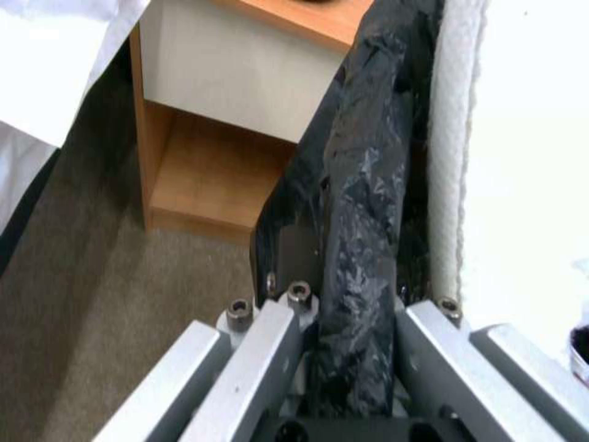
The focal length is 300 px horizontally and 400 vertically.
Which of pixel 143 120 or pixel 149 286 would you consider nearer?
pixel 143 120

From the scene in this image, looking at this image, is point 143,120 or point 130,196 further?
point 130,196

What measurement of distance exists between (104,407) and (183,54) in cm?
44.5

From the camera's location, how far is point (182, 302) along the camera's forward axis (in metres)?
0.608

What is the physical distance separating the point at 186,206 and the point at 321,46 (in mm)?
388

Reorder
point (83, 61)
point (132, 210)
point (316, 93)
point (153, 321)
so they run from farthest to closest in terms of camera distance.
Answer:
1. point (132, 210)
2. point (153, 321)
3. point (316, 93)
4. point (83, 61)

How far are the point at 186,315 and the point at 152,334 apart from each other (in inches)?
2.61

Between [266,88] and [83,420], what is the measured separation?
49.2 cm

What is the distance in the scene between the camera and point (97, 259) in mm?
590

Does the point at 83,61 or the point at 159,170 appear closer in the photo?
the point at 83,61

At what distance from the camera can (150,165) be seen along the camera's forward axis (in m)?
0.563

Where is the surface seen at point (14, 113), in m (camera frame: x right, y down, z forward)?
(-0.159, -0.046, 0.169)

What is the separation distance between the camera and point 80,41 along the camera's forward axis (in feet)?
0.601

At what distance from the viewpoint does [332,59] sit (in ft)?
1.347

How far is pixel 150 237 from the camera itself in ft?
2.119

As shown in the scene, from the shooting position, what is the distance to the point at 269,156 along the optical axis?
30.29 inches

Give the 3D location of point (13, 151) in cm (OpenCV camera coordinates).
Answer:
(-21.2, -3.9, 22.5)

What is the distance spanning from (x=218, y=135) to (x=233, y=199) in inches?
5.85

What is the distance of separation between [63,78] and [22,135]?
0.272 feet

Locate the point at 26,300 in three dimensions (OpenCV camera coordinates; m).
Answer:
(-0.470, 0.105, 0.521)

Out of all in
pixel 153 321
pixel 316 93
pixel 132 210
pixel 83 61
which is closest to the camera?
pixel 83 61

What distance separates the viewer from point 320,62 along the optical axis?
1.357 ft

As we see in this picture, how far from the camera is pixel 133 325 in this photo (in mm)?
561
